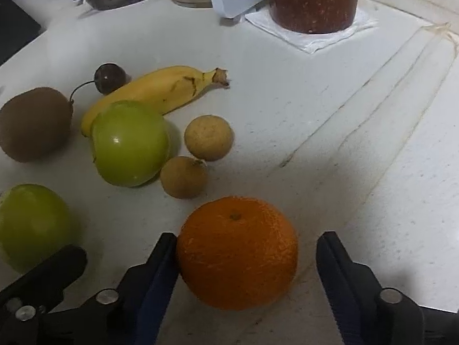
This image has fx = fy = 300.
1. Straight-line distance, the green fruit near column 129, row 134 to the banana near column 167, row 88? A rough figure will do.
6 cm
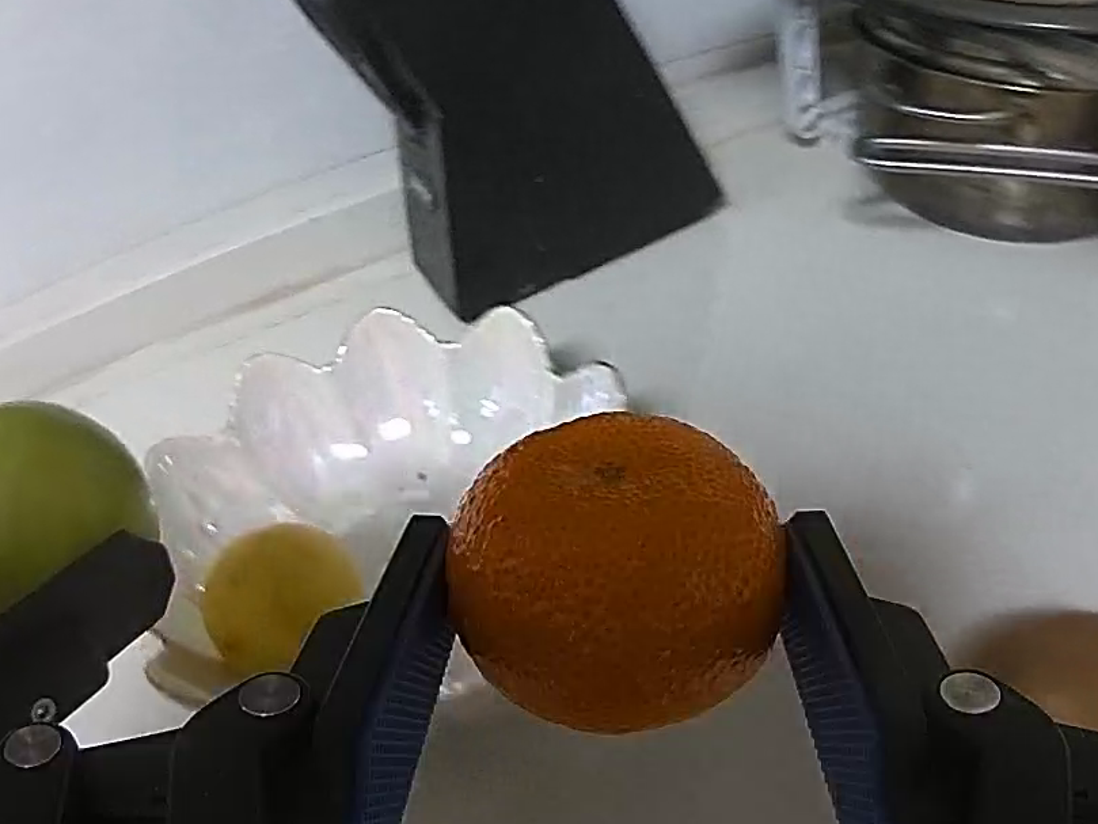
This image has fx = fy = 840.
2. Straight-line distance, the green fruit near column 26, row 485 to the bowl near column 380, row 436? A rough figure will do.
23 cm
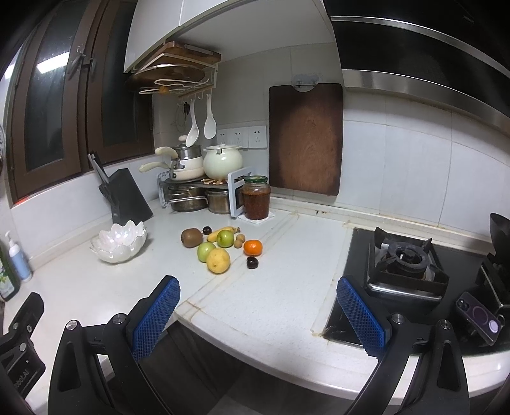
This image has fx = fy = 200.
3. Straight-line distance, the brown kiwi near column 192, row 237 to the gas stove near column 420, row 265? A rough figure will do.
59 cm
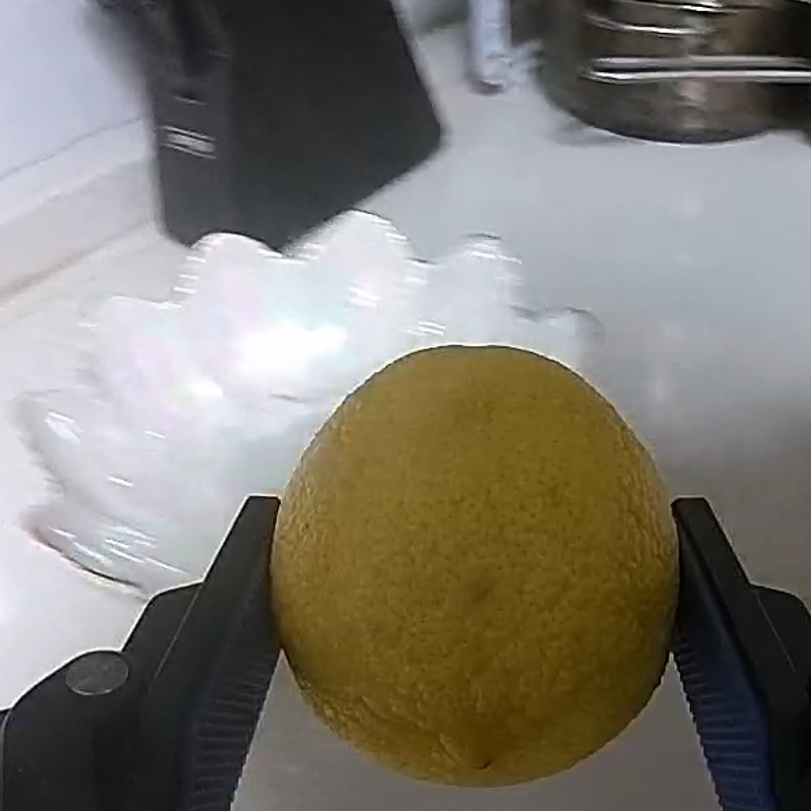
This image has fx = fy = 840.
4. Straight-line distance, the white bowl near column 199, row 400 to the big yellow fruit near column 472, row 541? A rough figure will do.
26 cm
